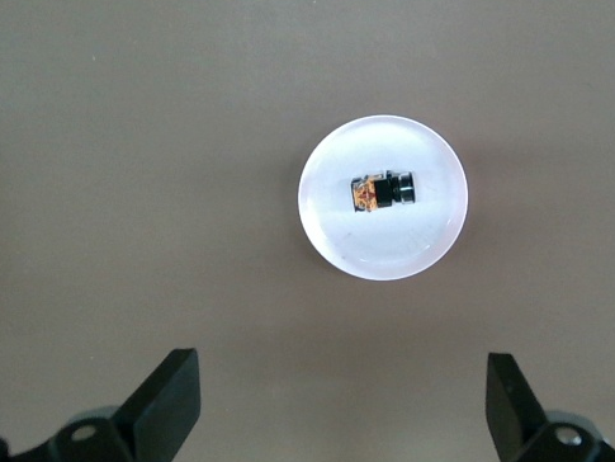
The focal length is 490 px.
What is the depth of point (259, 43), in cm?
51.4
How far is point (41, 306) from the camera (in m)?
0.566
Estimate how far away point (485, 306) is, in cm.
58.1
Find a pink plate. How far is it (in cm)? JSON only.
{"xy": [351, 240], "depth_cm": 55.8}
